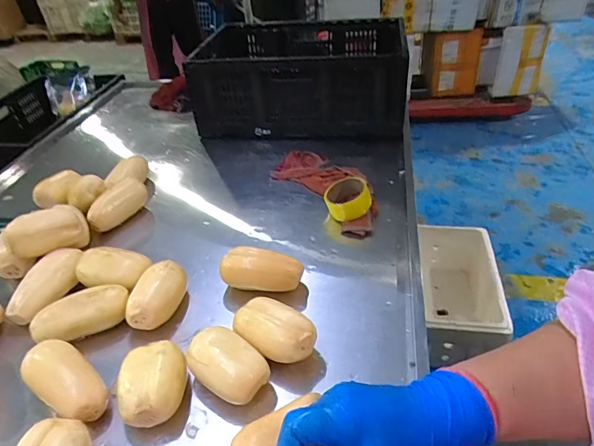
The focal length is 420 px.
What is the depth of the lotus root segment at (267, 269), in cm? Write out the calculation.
Edges: (219, 265), (303, 274)
Physical size ~ 15.1 cm
Apparent size = sqrt((303 - 219)**2 + (274 - 265)**2) = 84 px
Depth = focal length * physical size / apparent size = 420 * 15.1 / 84 = 75.5 cm
